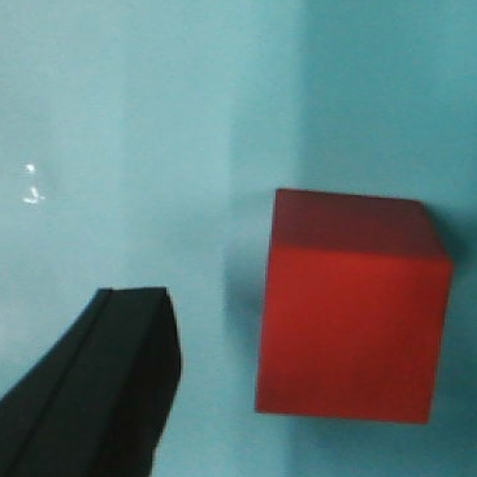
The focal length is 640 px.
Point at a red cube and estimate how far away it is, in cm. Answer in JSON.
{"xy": [359, 264], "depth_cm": 12.2}
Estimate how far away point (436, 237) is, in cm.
13.6
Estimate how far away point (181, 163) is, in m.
0.153
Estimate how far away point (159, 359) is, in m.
0.110
